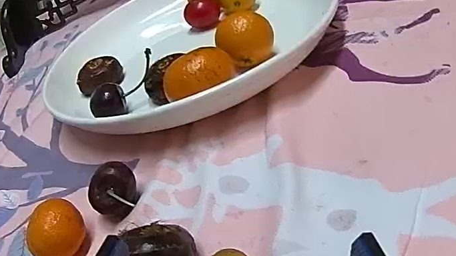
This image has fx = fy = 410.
Question: Listing the dark brown fruit at (161, 253) and the mandarin at (57, 232) by position from left to right, someone accidentally reversed the order. Which ended up last, the dark brown fruit at (161, 253) or the mandarin at (57, 232)?
Answer: the mandarin

Question: If the dark brown fruit at (161, 253) started tipping sideways toward the mandarin at (57, 232), which side of the dark brown fruit at (161, 253), left or right as the camera sees it, would need a brace?
Answer: left

